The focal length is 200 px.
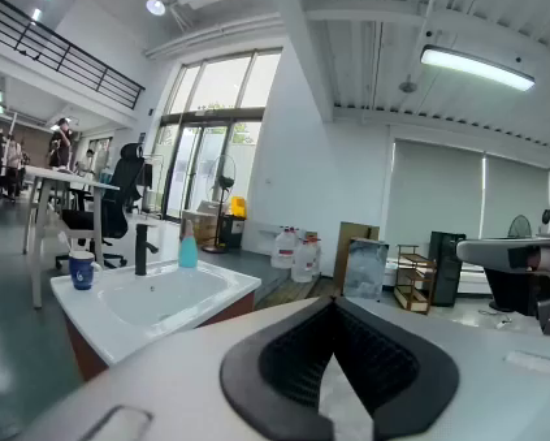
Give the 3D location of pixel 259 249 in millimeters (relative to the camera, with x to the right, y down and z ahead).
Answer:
(-265, 476, 3340)

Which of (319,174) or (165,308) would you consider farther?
(319,174)

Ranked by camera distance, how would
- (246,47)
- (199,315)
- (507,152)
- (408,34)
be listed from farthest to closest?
(246,47) > (507,152) > (408,34) > (199,315)

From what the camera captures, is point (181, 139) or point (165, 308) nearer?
point (165, 308)

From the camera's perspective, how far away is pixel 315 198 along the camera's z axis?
3.07 m

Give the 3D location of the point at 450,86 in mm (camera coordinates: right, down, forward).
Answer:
(2004, -1639, 1409)

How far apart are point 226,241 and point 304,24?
10.001 feet

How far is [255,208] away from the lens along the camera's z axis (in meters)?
3.47

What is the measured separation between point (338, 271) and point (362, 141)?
2.12 m

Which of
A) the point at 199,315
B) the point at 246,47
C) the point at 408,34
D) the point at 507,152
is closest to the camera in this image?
the point at 199,315

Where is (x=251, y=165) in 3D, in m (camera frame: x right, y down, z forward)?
(-0.477, -1.053, 3.811)

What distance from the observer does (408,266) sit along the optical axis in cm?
241.8

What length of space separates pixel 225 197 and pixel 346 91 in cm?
282.6

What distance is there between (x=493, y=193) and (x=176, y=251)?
5.01 meters

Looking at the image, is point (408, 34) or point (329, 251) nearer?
point (408, 34)

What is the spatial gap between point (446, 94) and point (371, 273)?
260.5cm

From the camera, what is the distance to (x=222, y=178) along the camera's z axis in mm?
2935

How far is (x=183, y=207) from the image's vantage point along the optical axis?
4497 mm

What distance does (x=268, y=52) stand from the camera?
12.366ft

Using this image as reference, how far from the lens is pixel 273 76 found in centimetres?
337.8

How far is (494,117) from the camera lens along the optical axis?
1.46 m

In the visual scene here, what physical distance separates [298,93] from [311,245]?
2.74m

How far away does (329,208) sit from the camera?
2.98 m
